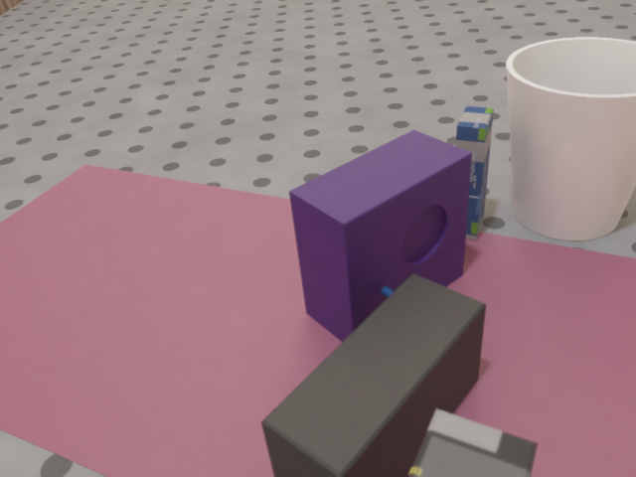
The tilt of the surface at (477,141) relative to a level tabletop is 90°.
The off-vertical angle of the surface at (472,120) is 89°.
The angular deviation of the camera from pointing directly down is 54°.
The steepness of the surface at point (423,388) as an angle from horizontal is 89°.
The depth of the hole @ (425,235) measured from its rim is 3 mm.
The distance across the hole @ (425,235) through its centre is 31 mm.
